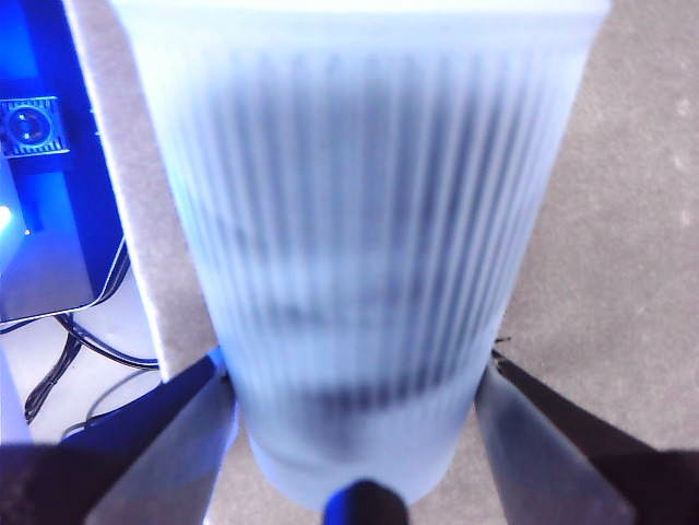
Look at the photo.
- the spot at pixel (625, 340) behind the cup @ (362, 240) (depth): 16.1 cm
